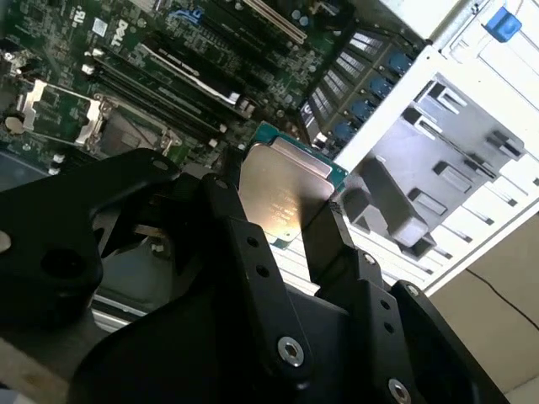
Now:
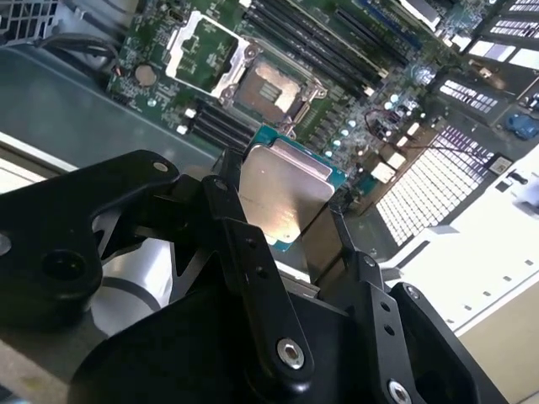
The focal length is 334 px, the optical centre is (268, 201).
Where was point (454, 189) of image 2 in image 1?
hidden
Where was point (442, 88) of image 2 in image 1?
hidden
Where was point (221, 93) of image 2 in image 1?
[85, 142]
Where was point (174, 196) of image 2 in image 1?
on the gripper
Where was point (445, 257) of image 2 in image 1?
hidden
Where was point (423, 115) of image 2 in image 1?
hidden
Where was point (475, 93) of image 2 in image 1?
hidden
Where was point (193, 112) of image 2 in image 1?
[60, 158]
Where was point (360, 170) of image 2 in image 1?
hidden
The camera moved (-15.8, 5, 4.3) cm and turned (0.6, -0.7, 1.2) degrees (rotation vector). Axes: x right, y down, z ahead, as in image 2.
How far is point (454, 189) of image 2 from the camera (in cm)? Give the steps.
Match in image 1: hidden, so can't triangulate
Depth: about 27.7 cm
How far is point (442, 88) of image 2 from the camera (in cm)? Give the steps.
Match in image 1: hidden, so can't triangulate
Depth: about 33.2 cm
